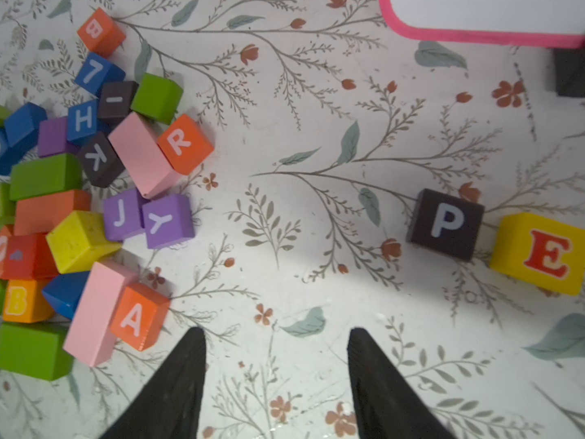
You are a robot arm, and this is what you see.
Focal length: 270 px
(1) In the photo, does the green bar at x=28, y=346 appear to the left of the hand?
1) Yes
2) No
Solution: 1
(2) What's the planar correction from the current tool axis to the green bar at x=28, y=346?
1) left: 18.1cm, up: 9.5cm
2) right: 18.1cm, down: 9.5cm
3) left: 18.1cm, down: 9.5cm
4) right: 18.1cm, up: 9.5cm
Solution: 3
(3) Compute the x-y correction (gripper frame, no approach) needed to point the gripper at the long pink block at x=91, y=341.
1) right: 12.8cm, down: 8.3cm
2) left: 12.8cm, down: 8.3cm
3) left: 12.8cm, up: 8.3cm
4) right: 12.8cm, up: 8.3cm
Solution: 2
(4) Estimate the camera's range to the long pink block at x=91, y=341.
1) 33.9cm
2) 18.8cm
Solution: 2
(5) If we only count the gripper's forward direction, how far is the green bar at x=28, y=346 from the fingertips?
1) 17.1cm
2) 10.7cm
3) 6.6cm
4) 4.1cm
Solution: 3
